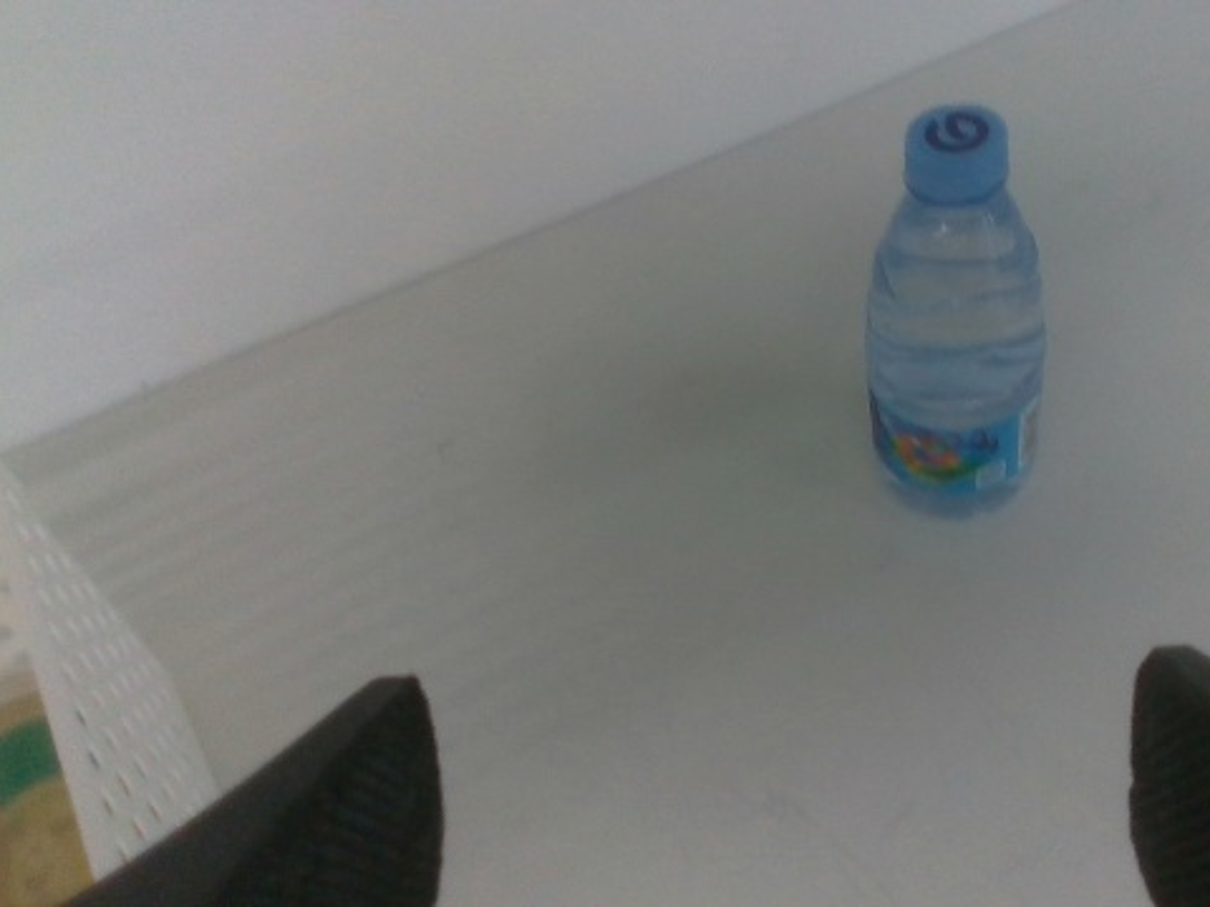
The real-world width of the blue cap is close to 1.2 inches.
In camera coordinates, the blue cap has a depth of 14.0 inches.
To grasp the bottle at 951,306, the gripper must open about 2.4 inches.
The scene depth at the bottle at 951,306 is 15.1 inches.
Between the bottle at 951,306 and the blue cap at 956,142, the distance is 2.2 inches.
